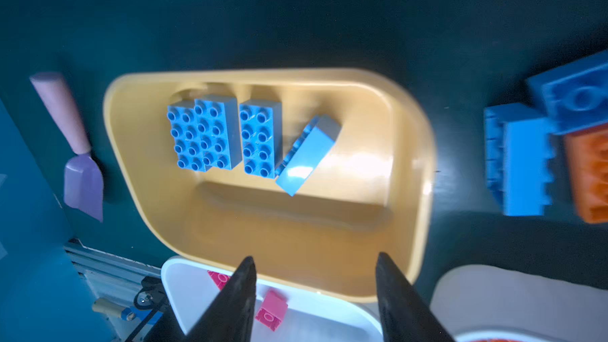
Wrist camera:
[request] Taking image rows numbered from the top, is the row of the light-blue plastic brick at (577,84) minus the row of the blue brick at (310,149) negative or positive?
[reply] Negative.
[request] Which of the blue brick at (310,149) or the light-blue plastic brick at (577,84) does not have the other one to its right, from the camera's view?
[reply] The light-blue plastic brick.
[request] If you subtract the horizontal image position of the light-blue plastic brick at (577,84) from that of the blue brick at (310,149), measured from the left edge, is the result positive?
[reply] No.
